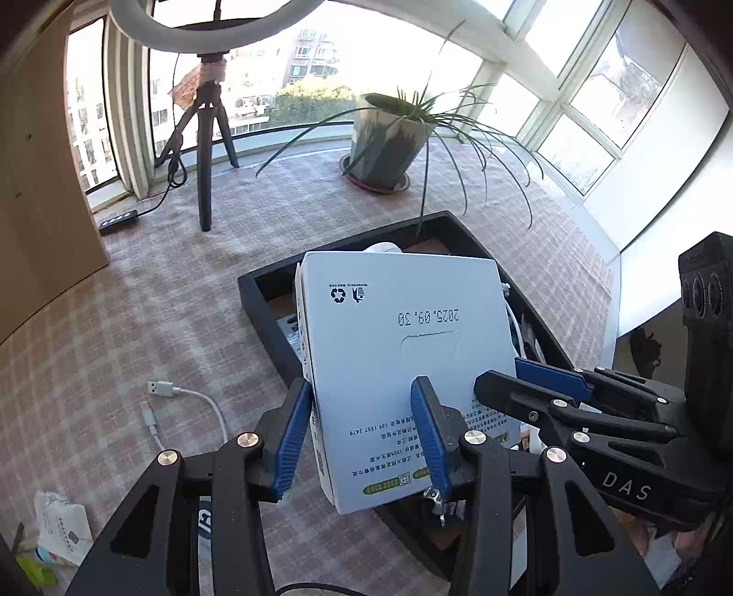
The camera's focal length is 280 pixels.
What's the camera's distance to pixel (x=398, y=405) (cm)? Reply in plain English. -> Pixel (x=398, y=405) sits 12.0 cm from the camera.
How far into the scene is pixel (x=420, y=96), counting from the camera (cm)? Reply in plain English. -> From the lens, pixel (x=420, y=96) is about 36.1 cm away.
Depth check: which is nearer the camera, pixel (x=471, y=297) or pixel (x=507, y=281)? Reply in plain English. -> Between pixel (x=507, y=281) and pixel (x=471, y=297), the nearer to the camera turns out to be pixel (x=471, y=297).
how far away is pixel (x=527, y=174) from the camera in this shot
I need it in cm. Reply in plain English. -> Pixel (x=527, y=174) lies at roughly 86.4 cm from the camera.
